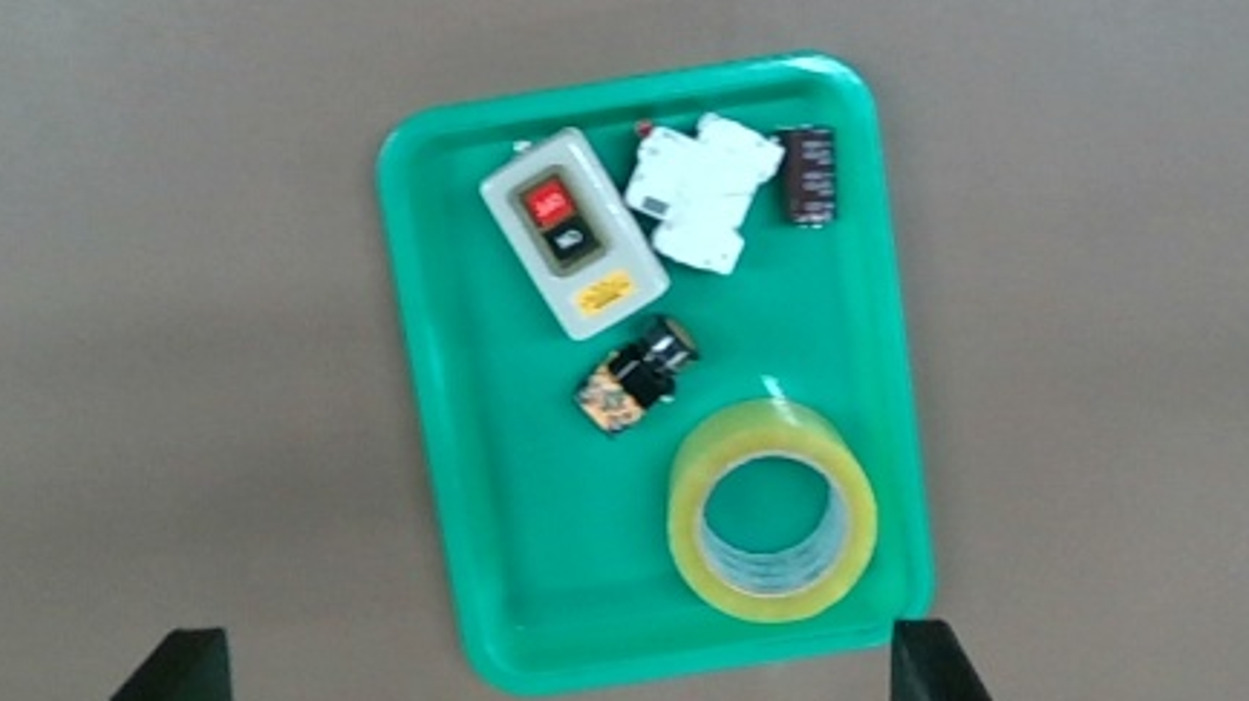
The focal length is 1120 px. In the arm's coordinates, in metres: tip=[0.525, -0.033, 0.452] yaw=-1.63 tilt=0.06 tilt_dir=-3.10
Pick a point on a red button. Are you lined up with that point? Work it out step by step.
Red button: at (549, 203)
Going straight down, the gripper lands at: (613, 226)
Gap right in the image ≈ -0.031 m
Gap up in the image ≈ 0.013 m
Image right, in the arm's axes = (cos(yaw), sin(yaw)) = (cos(-1.63), sin(-1.63)) = (-0.059, -0.998)
Image up, in the arm's axes = (-sin(yaw), cos(yaw)) = (0.998, -0.059)
Move = gap right × image right + gap up × image up = -0.031 × (-0.059, -0.998) + 0.013 × (0.998, -0.059) = (0.015, 0.030) m
Target = tip + move = (0.525, -0.033) + (0.015, 0.030) = (0.540, -0.003) m
Distance to move = √(0.015² + 0.030²) = 0.034 m
Lined up (within 0.02 m)? 0.034 ≥ 0.02, so no
